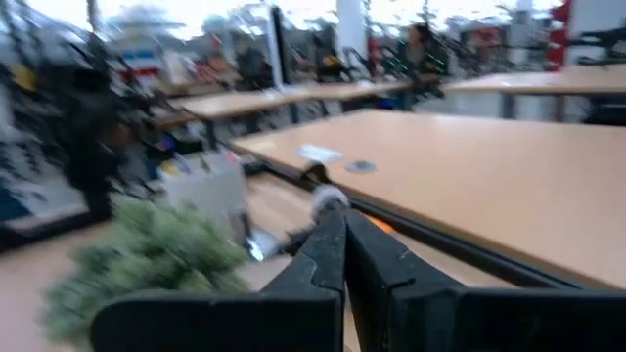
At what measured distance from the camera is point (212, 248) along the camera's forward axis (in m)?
0.278

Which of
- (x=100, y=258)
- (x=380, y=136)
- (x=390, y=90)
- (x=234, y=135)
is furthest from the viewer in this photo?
(x=234, y=135)

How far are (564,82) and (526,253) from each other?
202.0 centimetres

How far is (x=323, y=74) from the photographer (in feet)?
12.351

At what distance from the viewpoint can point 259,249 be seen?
45.2cm

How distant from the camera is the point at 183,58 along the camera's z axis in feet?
12.916

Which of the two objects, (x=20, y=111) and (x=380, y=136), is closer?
(x=20, y=111)

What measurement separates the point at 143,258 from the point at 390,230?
33.4 centimetres

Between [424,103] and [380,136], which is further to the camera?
[424,103]

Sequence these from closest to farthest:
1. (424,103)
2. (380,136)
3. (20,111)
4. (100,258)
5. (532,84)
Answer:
(100,258)
(20,111)
(380,136)
(532,84)
(424,103)

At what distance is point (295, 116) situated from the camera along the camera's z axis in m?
3.859

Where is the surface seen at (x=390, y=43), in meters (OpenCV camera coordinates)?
(0.904, -1.492, 3.603)

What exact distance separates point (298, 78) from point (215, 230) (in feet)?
12.807

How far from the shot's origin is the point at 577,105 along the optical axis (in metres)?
2.517

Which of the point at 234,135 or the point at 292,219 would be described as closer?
the point at 292,219

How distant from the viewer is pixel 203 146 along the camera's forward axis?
8.772ft

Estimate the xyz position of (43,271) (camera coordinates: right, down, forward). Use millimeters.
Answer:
(-402, 146, 470)

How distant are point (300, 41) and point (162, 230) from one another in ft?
13.359

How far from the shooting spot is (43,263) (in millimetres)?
492

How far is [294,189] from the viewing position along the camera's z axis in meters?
0.676

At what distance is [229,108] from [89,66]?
177.6 cm

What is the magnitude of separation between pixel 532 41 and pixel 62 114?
505.7cm

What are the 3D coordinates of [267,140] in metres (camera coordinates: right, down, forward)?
(-0.163, -0.125, 1.170)
